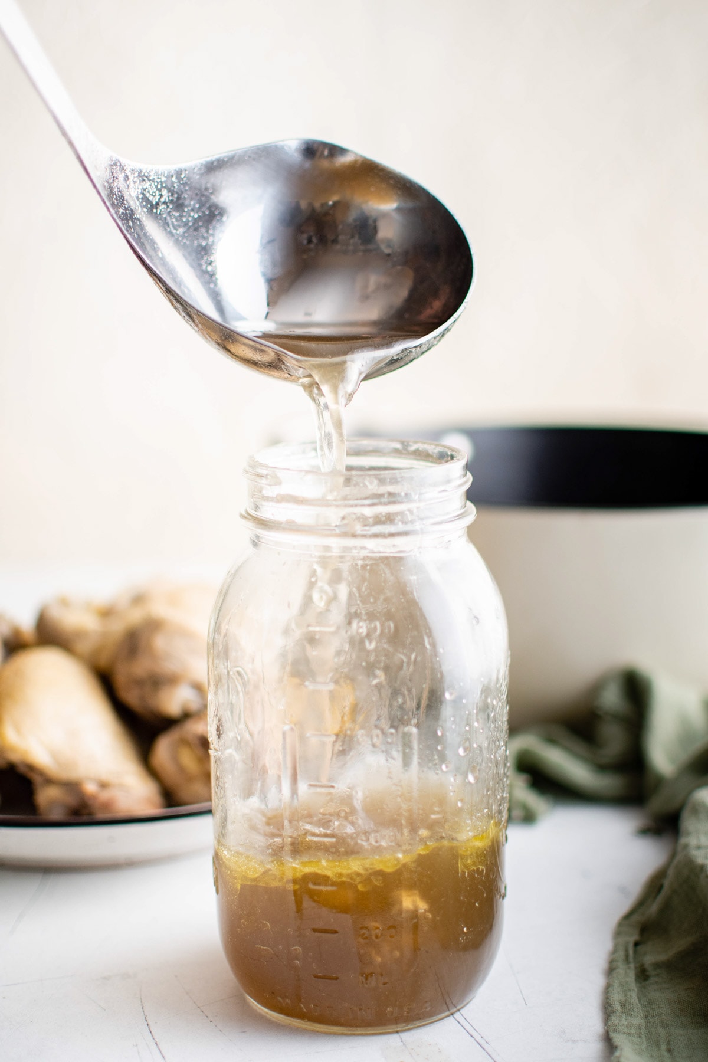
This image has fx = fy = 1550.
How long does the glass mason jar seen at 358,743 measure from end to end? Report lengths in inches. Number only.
7.2
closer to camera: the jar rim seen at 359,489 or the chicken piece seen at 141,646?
jar rim
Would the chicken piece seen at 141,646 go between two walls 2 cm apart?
no
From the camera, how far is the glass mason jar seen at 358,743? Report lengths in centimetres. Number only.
48.7
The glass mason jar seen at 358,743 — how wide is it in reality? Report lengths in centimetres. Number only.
9.0
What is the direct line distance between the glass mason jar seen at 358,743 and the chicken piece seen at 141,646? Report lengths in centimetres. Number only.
13.7
